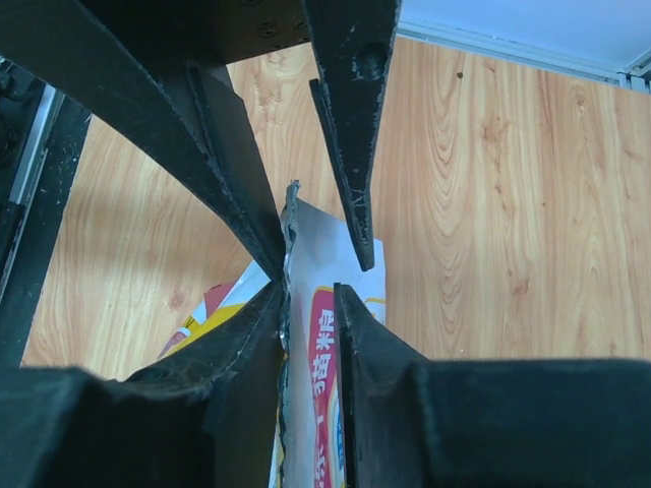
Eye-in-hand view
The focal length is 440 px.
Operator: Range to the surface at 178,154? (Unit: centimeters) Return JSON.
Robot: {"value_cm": 10.9}
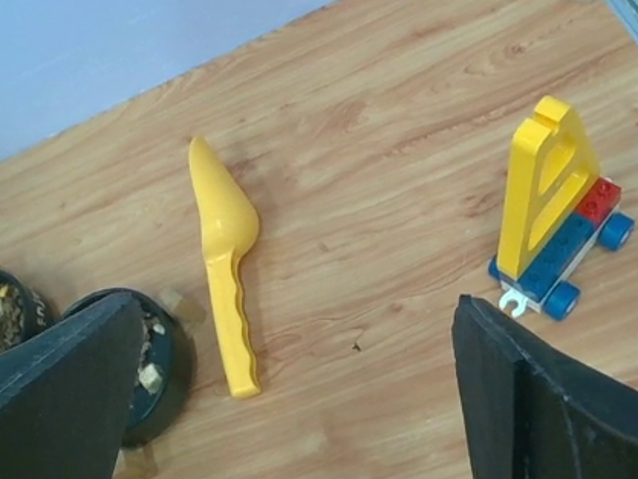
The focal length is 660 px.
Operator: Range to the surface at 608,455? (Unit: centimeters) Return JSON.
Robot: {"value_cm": 6.6}
